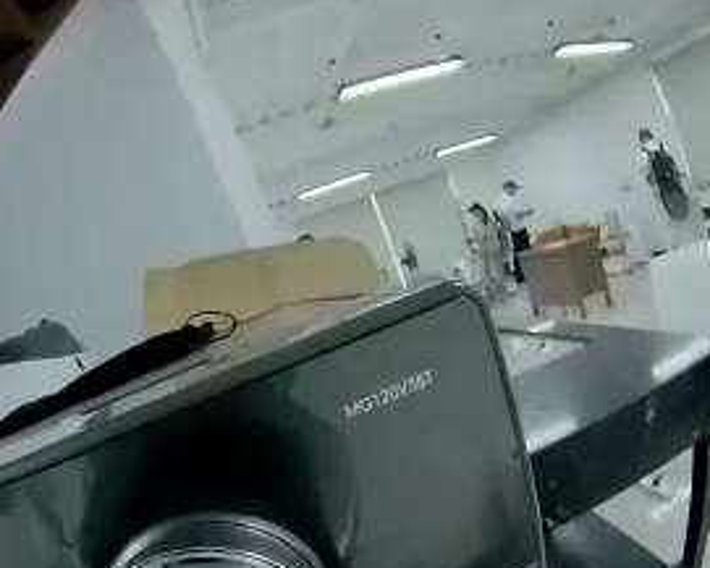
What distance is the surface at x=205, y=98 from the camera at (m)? 1.82
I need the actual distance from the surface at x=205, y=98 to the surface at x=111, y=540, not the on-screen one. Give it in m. 2.09
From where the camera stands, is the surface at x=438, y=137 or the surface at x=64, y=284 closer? surface at x=64, y=284
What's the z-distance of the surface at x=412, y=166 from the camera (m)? 5.54
